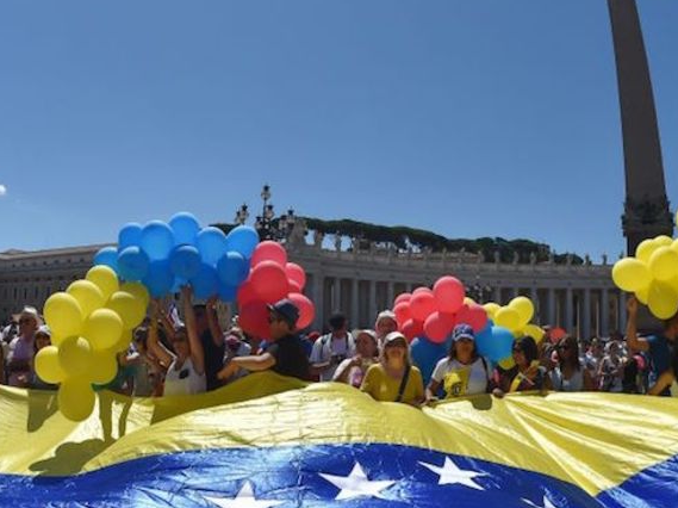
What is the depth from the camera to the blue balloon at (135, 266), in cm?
536.3
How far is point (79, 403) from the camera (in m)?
4.707
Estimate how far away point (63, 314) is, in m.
4.832
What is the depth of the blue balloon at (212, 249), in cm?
570.7
